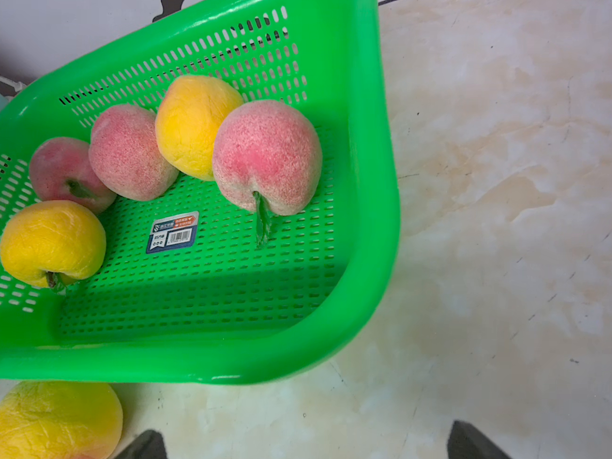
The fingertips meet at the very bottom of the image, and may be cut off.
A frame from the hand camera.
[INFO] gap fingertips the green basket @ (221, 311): 17.0 centimetres
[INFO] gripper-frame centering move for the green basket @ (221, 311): Left 7.0 centimetres; down 5.3 centimetres
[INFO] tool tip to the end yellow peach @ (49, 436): 18.8 centimetres
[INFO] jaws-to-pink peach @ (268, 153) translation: Left 2.7 centimetres; up 5.8 centimetres; forward 15.2 centimetres
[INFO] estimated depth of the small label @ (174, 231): 29.9 centimetres
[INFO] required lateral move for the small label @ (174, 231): Left
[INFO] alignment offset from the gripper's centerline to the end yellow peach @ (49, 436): Left 15.7 centimetres; down 8.3 centimetres
